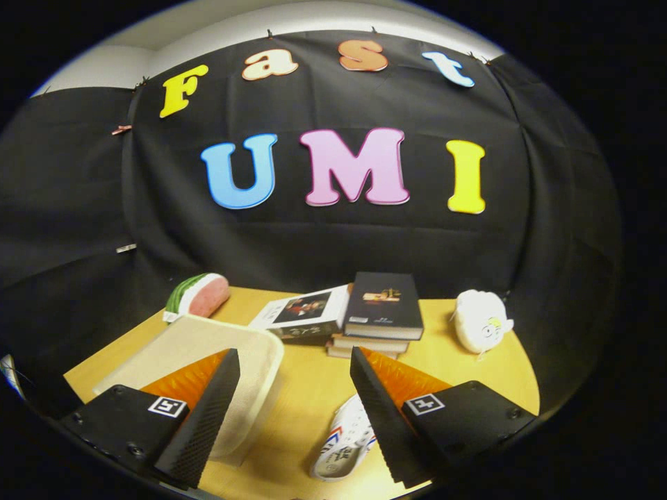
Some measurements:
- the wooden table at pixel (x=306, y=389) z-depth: 38 cm
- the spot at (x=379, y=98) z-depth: 65 cm
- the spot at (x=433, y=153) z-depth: 70 cm
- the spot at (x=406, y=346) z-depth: 44 cm
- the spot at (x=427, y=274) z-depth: 84 cm
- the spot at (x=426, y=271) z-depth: 83 cm
